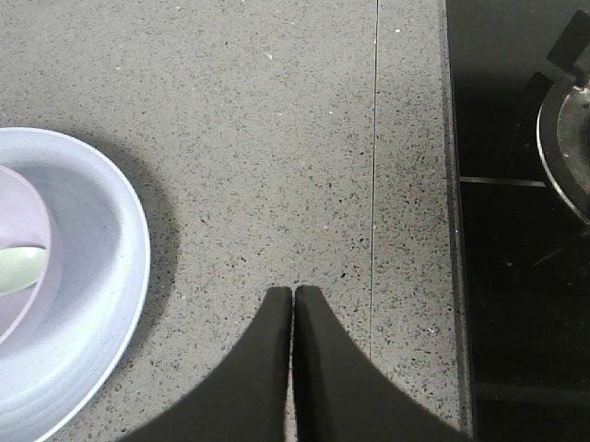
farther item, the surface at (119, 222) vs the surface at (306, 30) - the surface at (306, 30)
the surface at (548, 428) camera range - 25.8 cm
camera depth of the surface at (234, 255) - 31.2 cm
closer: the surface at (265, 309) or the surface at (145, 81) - the surface at (265, 309)
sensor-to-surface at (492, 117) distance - 35.5 cm
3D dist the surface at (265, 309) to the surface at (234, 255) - 21.5 cm
